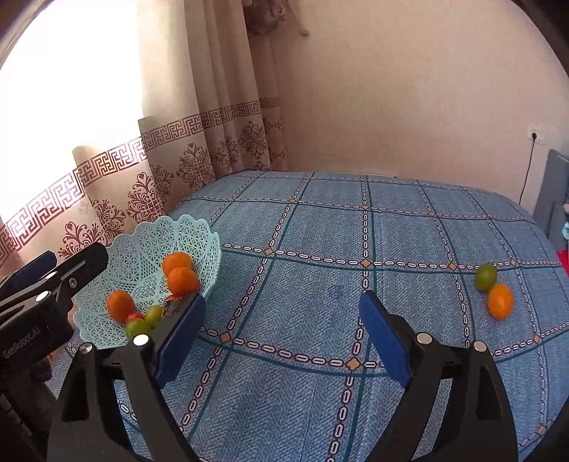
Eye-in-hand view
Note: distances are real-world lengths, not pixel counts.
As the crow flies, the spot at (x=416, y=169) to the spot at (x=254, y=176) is 861 mm.
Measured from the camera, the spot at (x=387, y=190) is 399 mm away.
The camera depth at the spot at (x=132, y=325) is 168 mm.
